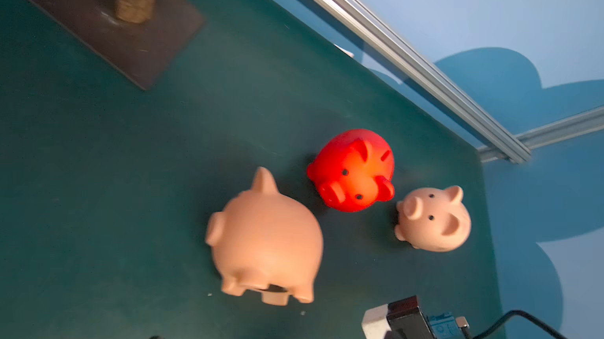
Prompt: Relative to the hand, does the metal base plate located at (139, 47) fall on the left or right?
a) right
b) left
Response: b

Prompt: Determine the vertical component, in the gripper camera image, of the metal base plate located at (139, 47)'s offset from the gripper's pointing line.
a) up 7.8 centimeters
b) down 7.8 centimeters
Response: a

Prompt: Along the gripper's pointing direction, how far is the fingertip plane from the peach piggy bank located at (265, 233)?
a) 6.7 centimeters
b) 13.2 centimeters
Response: b

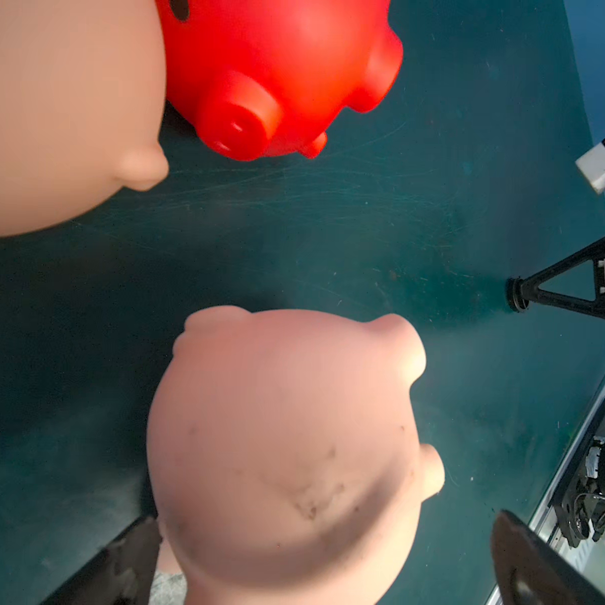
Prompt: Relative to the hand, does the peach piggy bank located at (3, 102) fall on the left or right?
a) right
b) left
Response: b

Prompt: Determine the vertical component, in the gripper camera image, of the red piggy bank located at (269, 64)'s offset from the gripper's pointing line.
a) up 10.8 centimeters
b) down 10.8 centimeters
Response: a

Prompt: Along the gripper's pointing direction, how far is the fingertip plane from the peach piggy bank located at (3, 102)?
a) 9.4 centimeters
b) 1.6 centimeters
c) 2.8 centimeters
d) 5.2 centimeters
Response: c

